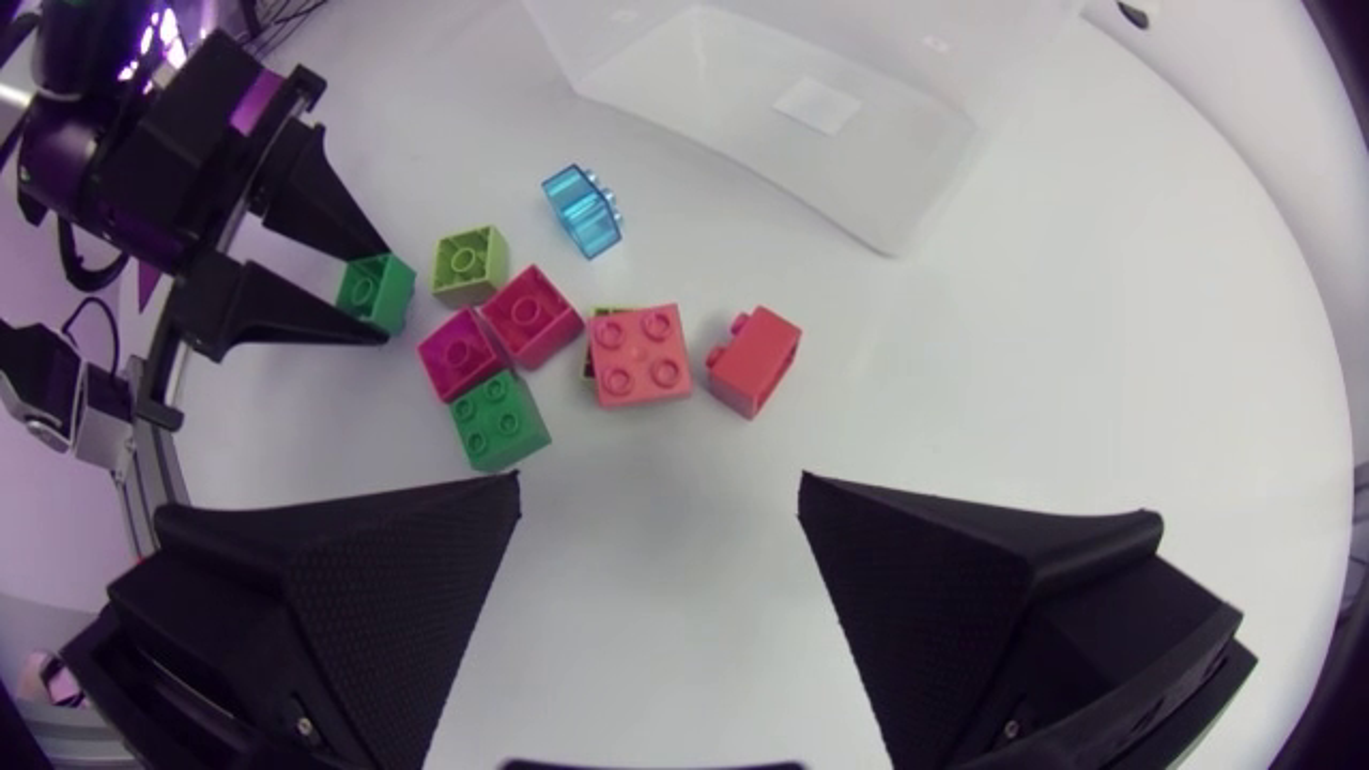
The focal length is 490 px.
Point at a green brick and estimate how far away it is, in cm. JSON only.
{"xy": [497, 416], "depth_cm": 18.6}
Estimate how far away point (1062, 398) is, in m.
0.170
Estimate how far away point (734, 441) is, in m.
0.189
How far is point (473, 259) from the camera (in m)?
0.214
